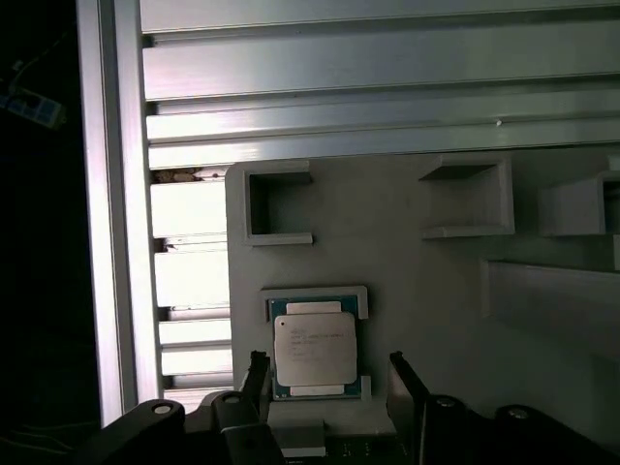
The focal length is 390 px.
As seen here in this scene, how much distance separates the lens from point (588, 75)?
8.62 inches

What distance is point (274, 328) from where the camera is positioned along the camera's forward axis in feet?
0.660

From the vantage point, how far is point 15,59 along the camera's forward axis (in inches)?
41.34

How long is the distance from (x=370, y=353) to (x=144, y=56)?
214mm

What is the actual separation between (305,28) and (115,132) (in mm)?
126

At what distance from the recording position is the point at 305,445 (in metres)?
0.193

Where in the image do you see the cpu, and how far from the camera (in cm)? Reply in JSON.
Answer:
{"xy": [314, 354], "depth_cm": 19.9}

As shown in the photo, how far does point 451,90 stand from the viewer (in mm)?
222

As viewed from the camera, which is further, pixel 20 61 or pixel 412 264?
pixel 20 61

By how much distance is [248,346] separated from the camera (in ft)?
0.701

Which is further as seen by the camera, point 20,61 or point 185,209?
point 20,61

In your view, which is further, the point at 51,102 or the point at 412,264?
the point at 51,102

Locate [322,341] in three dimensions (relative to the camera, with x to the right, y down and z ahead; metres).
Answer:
(0.007, 0.053, 0.199)

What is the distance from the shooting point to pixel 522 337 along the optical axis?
0.214 meters

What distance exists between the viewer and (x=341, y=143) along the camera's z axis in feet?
0.725

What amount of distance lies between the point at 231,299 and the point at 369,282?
0.255 feet

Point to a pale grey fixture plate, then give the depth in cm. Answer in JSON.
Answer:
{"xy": [408, 262], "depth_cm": 21.4}

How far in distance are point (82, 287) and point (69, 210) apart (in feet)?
0.706

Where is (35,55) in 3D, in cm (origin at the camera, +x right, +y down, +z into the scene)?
(-75.5, -51.0, 105.2)
